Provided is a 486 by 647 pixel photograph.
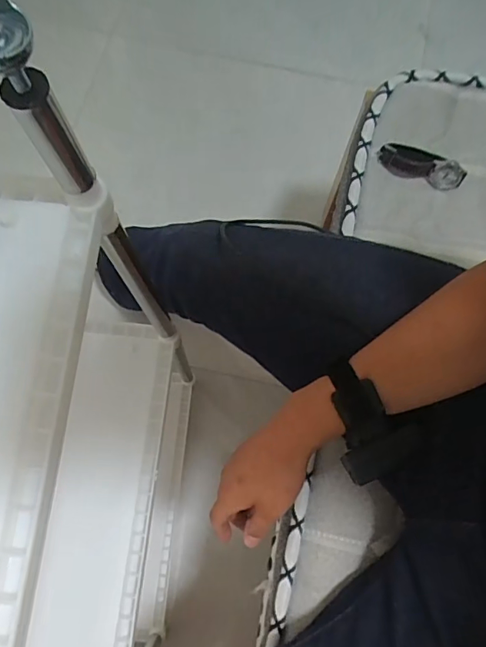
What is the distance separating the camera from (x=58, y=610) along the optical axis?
517mm

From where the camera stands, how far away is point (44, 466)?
26.5 centimetres

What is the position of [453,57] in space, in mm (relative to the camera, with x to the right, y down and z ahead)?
(488, -619, 1100)

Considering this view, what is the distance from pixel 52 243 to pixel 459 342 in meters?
0.312

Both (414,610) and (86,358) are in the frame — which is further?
(86,358)

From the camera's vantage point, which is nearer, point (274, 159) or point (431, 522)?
point (431, 522)

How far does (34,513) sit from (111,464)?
0.319m

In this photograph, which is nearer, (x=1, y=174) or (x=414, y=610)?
(x=1, y=174)

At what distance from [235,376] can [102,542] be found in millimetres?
446

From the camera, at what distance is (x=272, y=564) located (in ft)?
1.685

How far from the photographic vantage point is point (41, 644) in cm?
50.2

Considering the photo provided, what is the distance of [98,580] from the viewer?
535 mm

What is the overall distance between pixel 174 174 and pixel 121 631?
41.77 inches

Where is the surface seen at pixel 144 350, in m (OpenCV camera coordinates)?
(-0.121, 0.033, 0.586)

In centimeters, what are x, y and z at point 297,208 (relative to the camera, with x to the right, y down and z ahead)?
(11.6, -24.4, 100.3)

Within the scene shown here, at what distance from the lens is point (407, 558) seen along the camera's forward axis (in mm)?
401

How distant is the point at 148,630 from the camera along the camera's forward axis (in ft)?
2.463

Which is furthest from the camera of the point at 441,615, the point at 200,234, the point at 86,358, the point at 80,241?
the point at 86,358

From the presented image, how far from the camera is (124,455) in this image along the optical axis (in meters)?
0.568

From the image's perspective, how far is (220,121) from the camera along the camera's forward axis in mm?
1024

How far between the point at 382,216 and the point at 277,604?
1.481ft

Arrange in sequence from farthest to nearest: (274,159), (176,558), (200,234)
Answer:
(274,159) → (176,558) → (200,234)

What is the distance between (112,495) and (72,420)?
0.102m
